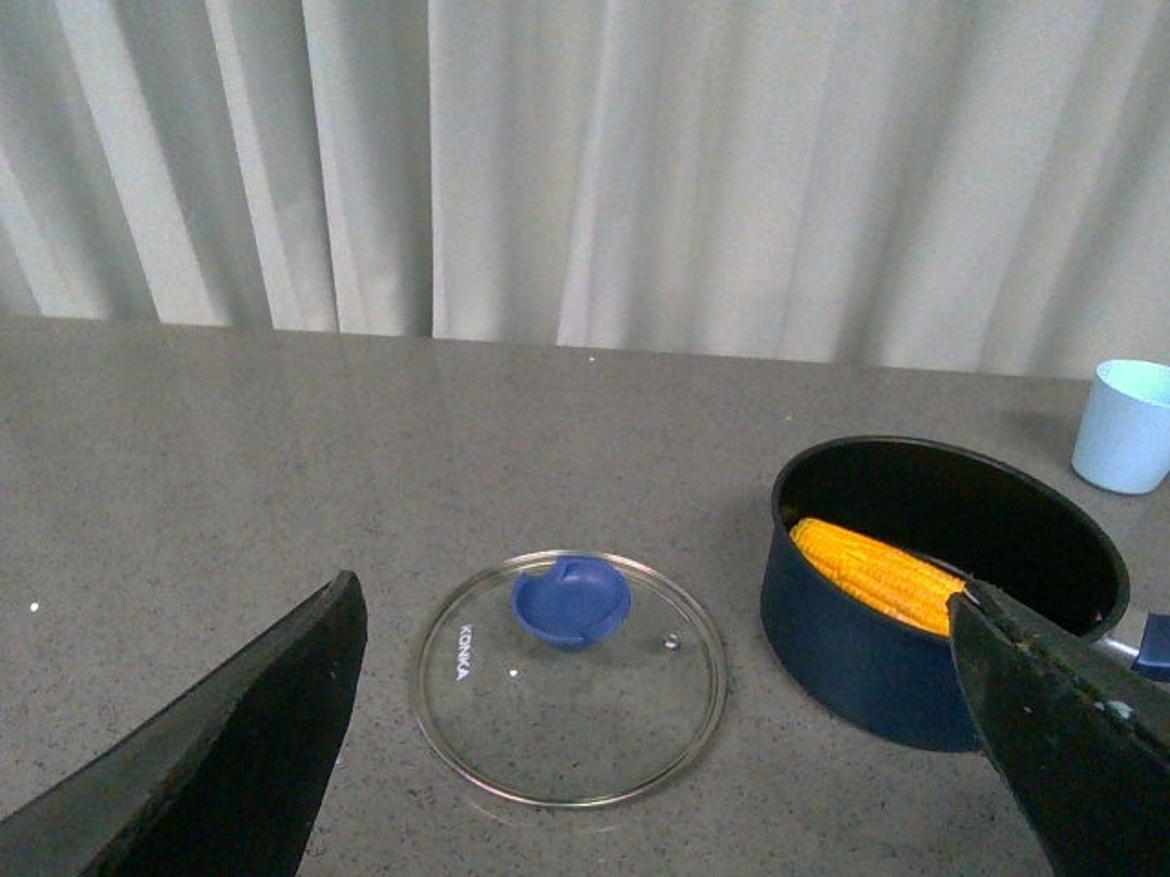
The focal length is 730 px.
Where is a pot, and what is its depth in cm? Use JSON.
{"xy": [850, 653], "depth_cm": 34.3}
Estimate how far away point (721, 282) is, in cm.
70.1
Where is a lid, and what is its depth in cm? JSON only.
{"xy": [569, 675], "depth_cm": 38.8}
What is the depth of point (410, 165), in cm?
67.5
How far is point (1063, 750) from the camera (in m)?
0.079
